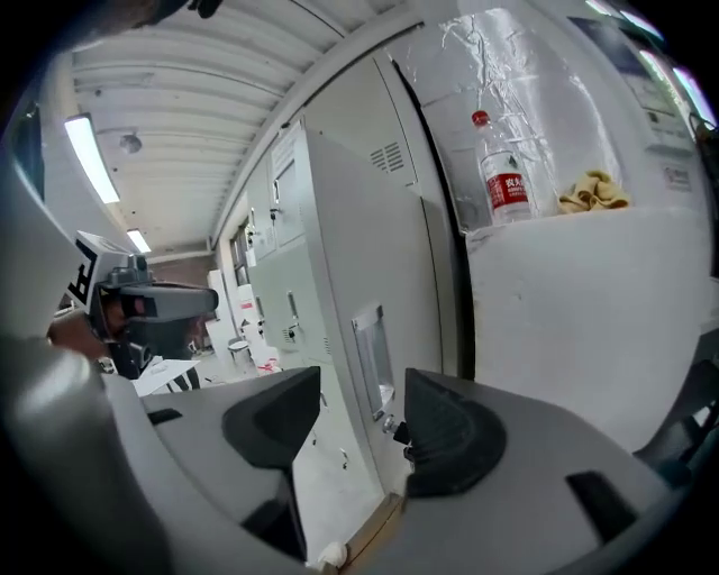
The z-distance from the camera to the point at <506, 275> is 0.182 m.
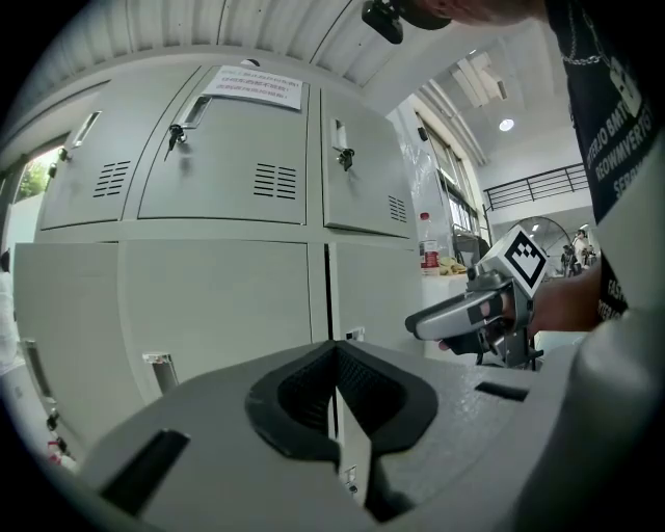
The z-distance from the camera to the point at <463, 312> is 0.134 m.
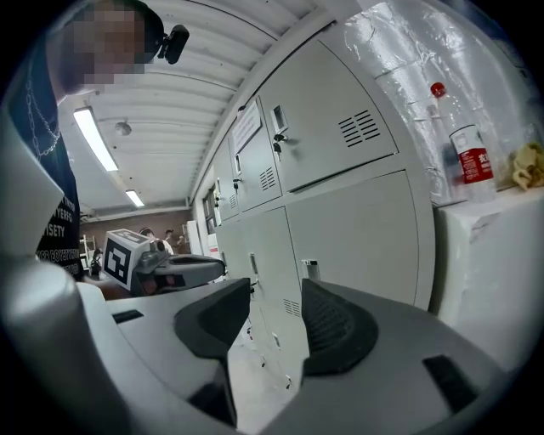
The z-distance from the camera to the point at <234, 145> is 0.564 m.
